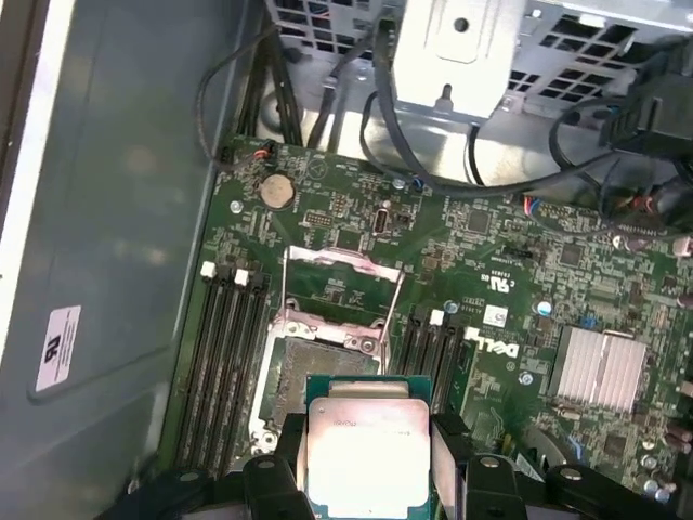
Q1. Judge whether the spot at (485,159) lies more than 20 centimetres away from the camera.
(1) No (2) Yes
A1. 2

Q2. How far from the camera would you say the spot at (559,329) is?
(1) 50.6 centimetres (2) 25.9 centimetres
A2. 2

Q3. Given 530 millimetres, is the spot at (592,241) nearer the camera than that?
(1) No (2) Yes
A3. 2

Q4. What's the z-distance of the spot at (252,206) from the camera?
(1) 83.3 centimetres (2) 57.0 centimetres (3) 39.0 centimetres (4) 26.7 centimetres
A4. 4

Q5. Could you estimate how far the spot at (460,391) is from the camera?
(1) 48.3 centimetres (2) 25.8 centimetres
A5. 2

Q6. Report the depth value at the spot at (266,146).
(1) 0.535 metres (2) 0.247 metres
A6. 2

